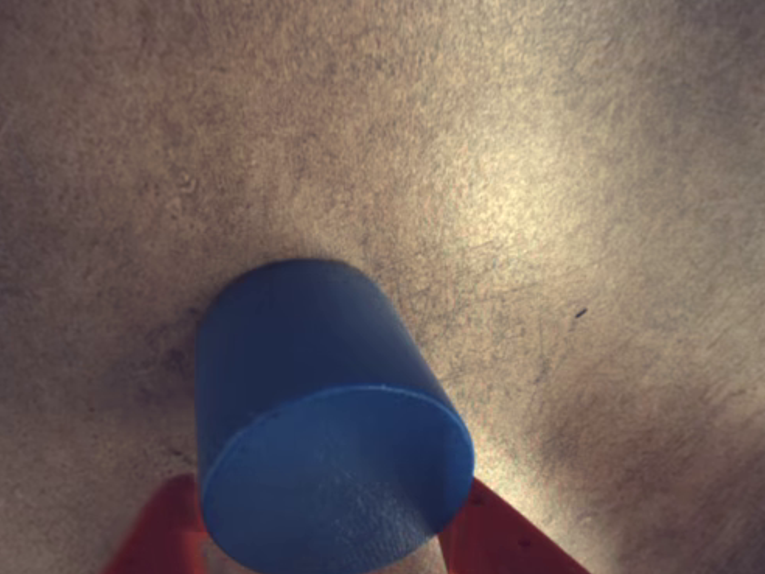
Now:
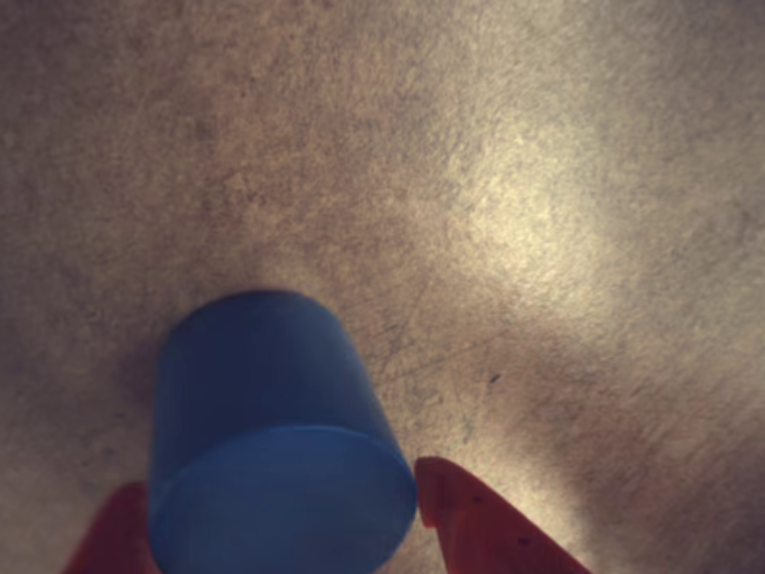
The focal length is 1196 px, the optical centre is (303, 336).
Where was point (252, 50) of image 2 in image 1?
out of view
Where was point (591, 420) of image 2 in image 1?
[668, 372]
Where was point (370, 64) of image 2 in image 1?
out of view
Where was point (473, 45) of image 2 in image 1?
out of view
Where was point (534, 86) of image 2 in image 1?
out of view
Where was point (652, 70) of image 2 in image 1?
out of view
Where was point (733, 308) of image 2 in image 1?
out of view
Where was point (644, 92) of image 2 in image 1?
out of view
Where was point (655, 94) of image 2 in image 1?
out of view
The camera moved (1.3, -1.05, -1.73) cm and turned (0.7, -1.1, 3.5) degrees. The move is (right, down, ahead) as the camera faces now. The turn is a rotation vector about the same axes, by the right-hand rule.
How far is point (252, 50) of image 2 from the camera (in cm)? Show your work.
In image 1: out of view, so can't triangulate
Estimated depth ≈ 11.8 cm
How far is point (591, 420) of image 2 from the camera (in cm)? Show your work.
In image 1: (668, 372)
Lens distortion: small
With the camera's turn undone = (668, 372) rotated by (-0.7, 1.1, -3.5) degrees = (695, 364)
Disparity in x = 695 - 591 = 104 px
Pixels from centre = 695 - 303 = 392 px
Depth = (focal length × move right - pixels from centre × move ahead) / disparity = (1196 × 1.3 - 392 × (-1.73)) / 104 = (1554.8 - (-678.16)) / 104 = 2232.96 / 104 = 21.5 cm
